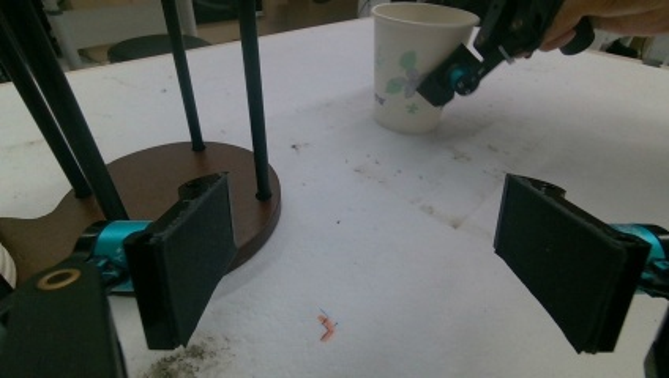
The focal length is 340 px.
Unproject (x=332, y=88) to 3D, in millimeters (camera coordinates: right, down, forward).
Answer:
(-3, -96, 328)

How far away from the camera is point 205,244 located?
0.08 metres

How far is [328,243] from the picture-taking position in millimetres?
170

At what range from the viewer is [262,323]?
13.5 centimetres

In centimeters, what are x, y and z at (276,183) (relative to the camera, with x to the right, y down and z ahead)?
(-3.2, -0.3, 18.8)

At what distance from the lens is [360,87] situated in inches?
13.19

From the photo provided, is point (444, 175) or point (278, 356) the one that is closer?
point (278, 356)

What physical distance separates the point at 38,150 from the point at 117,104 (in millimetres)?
74

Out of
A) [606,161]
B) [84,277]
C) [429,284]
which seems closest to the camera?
[84,277]

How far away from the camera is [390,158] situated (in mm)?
236

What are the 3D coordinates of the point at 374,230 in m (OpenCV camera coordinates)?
(0.021, 0.022, 0.180)

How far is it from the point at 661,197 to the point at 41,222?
1.145 ft

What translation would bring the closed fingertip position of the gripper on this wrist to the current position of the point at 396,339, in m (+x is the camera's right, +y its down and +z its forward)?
(0.015, 0.051, 0.019)

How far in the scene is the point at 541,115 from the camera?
30.8 cm

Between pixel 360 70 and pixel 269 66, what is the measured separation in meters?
0.10

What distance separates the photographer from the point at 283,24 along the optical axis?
2.54 metres

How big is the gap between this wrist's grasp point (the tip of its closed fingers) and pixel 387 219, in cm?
7.6

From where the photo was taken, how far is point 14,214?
175mm

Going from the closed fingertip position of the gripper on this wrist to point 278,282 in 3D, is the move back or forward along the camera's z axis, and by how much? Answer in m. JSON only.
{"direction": "forward", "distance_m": 0.037}

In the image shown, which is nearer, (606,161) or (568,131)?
(606,161)

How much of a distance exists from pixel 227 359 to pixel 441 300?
89mm

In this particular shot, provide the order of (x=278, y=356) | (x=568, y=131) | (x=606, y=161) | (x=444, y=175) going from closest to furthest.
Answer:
(x=278, y=356) < (x=444, y=175) < (x=606, y=161) < (x=568, y=131)

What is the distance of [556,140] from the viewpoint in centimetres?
27.1

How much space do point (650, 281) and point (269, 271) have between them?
0.422ft

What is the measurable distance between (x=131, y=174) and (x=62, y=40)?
1625mm

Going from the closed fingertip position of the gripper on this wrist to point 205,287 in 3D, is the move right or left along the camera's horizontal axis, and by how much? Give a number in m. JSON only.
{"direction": "left", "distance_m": 0.041}

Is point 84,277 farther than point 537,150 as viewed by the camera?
No
